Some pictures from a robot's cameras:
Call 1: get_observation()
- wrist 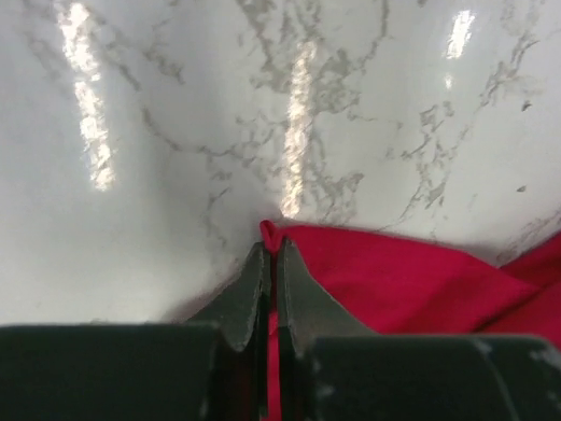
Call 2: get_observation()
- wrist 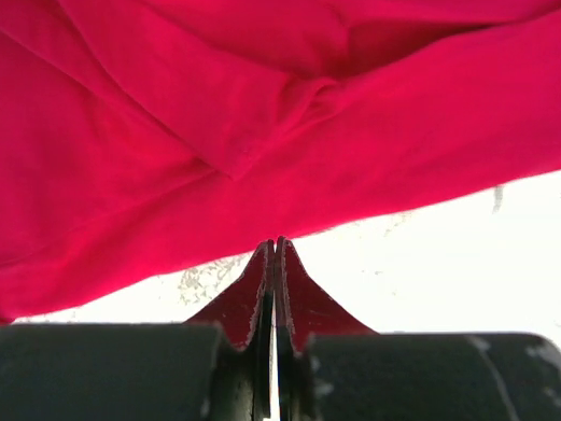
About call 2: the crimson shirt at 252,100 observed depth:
20.2cm
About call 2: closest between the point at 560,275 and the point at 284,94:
the point at 284,94
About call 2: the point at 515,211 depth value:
26.6cm
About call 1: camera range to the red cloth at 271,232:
14.8cm
